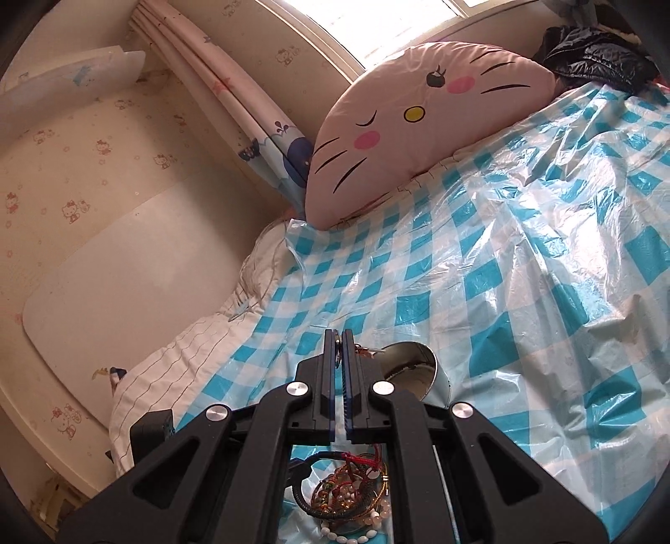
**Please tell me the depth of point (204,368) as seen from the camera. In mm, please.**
About 500mm from the camera.

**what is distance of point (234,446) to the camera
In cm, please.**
About 6.1cm.

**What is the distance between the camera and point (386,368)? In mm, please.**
Around 294mm.

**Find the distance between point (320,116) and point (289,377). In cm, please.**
106.3cm

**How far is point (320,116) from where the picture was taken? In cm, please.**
Roughly 100.9cm.

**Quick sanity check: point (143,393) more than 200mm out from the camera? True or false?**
true

